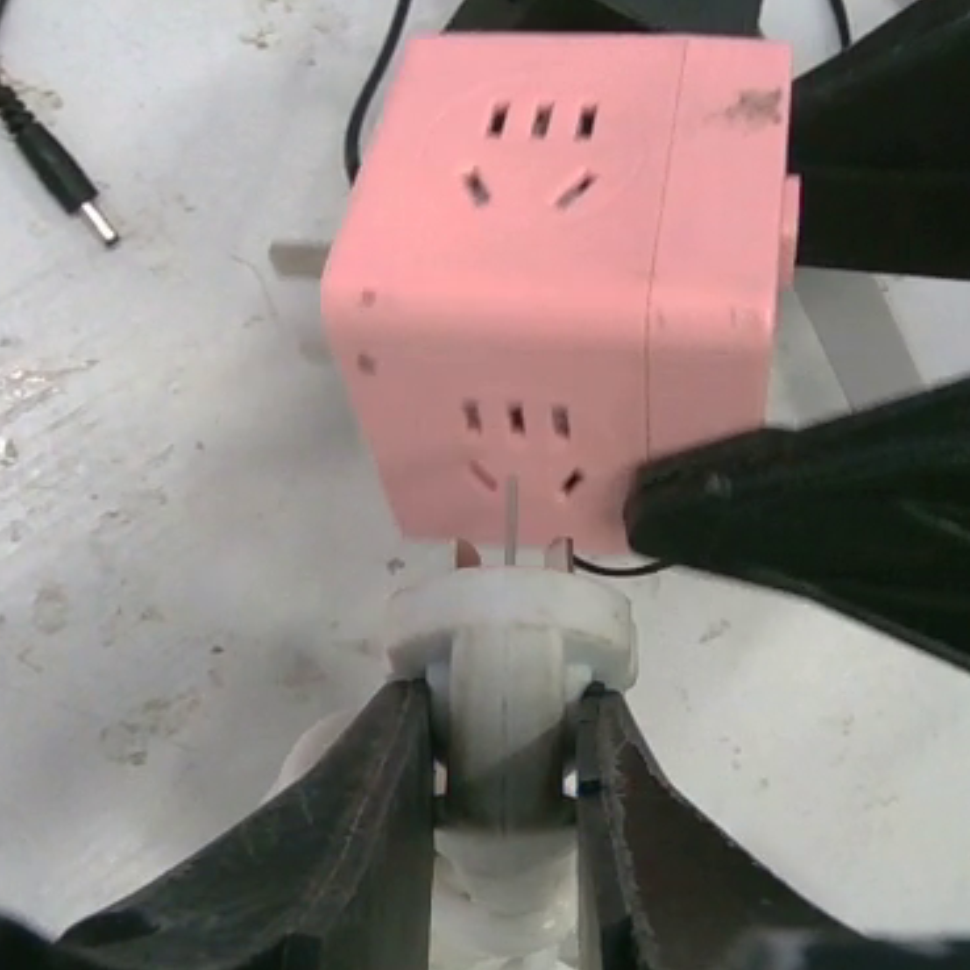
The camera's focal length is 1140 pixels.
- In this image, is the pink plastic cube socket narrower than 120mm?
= Yes
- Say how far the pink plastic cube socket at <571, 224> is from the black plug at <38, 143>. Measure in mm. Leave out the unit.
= 142
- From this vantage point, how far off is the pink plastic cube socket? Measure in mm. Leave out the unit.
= 146
